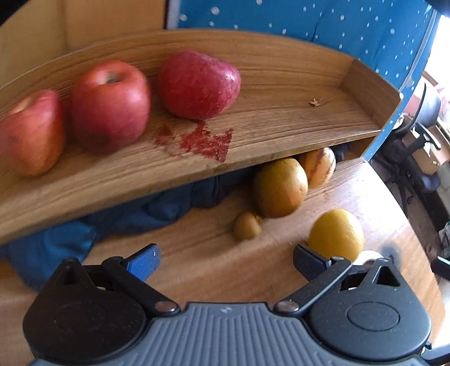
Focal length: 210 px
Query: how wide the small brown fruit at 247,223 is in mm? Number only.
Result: 25
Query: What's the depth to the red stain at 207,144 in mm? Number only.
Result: 163
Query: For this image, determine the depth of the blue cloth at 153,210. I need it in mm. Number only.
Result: 174
